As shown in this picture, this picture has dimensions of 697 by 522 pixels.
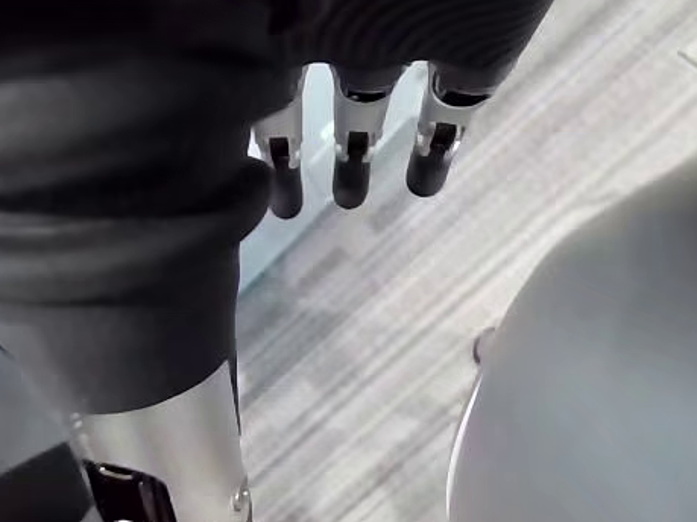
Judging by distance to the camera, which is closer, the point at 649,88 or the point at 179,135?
the point at 179,135

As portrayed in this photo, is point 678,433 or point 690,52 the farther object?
point 690,52

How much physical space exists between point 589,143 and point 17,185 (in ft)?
2.183

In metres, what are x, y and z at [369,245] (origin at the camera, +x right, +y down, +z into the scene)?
(0.031, -0.023, 0.659)

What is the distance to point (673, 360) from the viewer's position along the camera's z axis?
0.088 meters

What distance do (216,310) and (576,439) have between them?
0.076 m

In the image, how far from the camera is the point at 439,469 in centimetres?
57.0

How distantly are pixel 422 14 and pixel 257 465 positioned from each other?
67.1 centimetres

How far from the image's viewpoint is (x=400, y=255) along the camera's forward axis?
25.32 inches

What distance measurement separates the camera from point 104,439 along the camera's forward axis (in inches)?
2.54

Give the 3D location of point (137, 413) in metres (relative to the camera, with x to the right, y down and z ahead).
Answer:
(-0.030, 0.021, 0.064)

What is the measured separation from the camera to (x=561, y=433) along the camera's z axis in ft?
0.314

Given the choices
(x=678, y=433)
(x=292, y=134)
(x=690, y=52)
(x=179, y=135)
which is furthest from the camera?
(x=690, y=52)

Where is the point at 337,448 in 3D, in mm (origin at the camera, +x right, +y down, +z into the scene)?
(-14, 252, 613)

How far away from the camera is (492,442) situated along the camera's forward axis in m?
0.108

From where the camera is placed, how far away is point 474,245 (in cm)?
61.5

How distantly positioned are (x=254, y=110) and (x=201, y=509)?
6.1 centimetres

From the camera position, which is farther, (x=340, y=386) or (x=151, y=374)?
(x=340, y=386)

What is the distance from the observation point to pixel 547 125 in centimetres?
61.8

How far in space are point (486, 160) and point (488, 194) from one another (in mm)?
50

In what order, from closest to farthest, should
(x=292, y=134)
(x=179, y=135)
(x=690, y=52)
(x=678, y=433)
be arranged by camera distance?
(x=179, y=135)
(x=678, y=433)
(x=292, y=134)
(x=690, y=52)

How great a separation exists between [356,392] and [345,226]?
0.775 feet

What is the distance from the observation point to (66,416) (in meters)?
0.064
